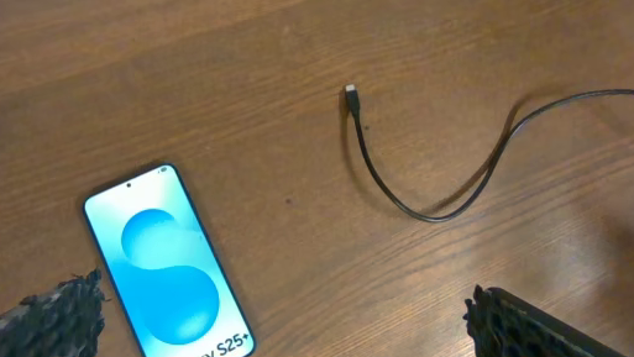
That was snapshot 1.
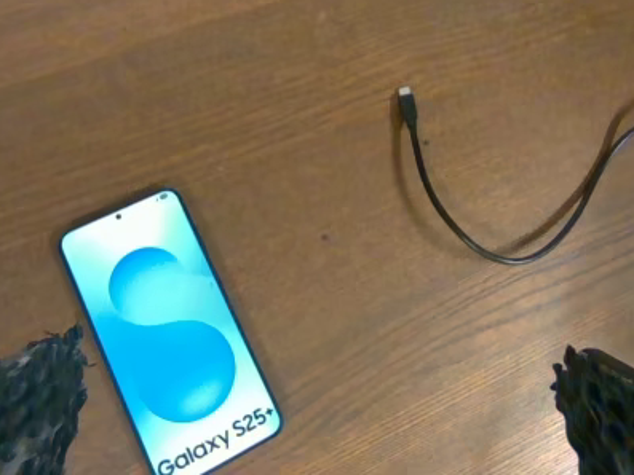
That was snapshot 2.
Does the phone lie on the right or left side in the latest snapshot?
Left.
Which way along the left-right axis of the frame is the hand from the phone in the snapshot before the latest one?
Right.
